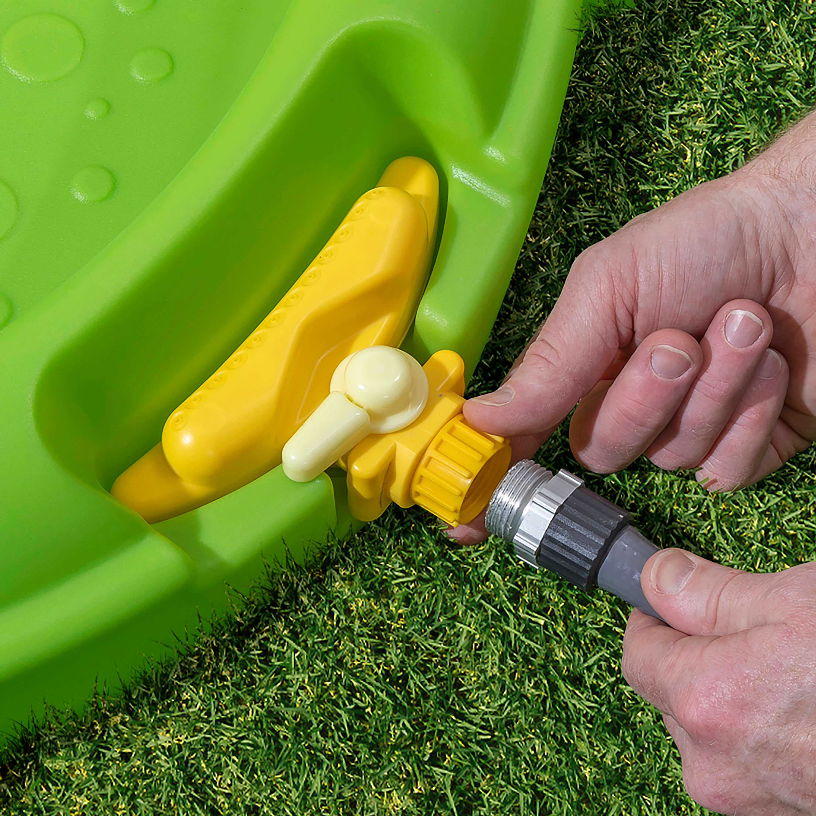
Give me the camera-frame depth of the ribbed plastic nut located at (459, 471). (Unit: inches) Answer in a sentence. From the lens, the ribbed plastic nut located at (459, 471) is about 17.2 inches away.
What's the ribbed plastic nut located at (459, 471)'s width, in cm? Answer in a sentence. The width of the ribbed plastic nut located at (459, 471) is 3.4 centimetres.
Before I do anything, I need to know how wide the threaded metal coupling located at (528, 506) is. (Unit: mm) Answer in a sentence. The threaded metal coupling located at (528, 506) measures 29 millimetres across.
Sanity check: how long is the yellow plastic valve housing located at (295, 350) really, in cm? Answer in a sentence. The actual length of the yellow plastic valve housing located at (295, 350) is close to 16.2 centimetres.
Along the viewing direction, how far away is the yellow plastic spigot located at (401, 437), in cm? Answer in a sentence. The depth of the yellow plastic spigot located at (401, 437) is 44.6 centimetres.
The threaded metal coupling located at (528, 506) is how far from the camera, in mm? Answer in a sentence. Looking through the camera, the threaded metal coupling located at (528, 506) is about 448 millimetres away.
